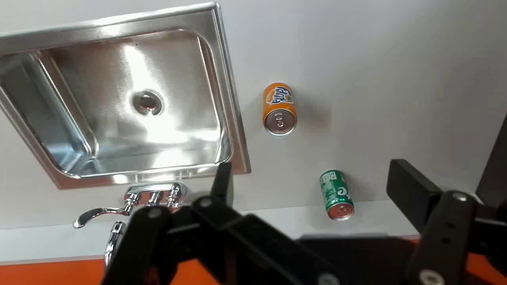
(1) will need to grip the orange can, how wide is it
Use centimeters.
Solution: It's about 5 centimeters across.
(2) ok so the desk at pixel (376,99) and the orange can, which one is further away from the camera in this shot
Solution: The desk lies farther out.
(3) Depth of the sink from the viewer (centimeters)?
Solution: 67 centimeters, roughly.
